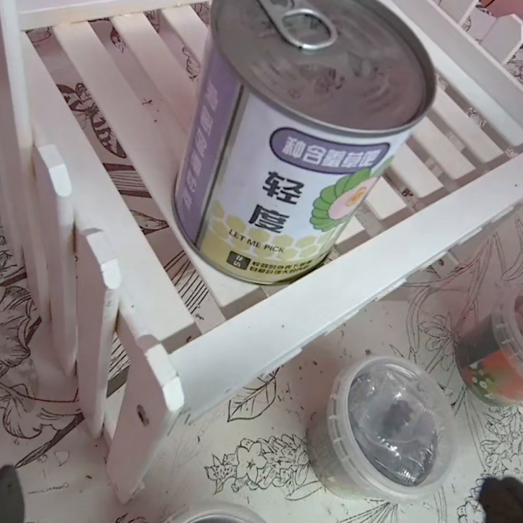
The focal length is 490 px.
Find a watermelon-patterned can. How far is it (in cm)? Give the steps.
Location: (318, 90)
Edge pixels: (197, 110), (397, 150)
Apparent size = sqrt((397 - 197)**2 + (150 - 110)**2) = 204 px
Actual size ~ 6.4 cm
Depth = focal length * actual size / apparent size = 490 * 6.4 / 204 = 15.4 cm
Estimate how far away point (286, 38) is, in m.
0.152
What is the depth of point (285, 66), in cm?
14.5
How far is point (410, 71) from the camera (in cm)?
15.9
